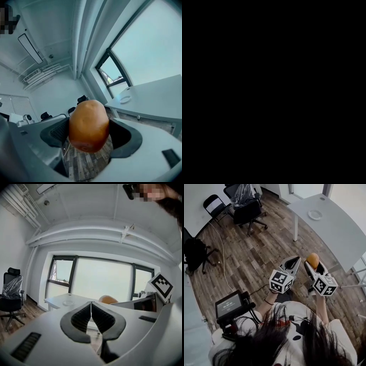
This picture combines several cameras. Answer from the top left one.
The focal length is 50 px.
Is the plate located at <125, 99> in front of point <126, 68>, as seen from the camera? yes
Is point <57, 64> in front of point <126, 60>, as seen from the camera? no
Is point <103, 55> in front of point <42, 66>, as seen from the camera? yes
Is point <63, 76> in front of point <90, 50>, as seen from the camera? no
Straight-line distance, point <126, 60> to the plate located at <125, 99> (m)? 0.97
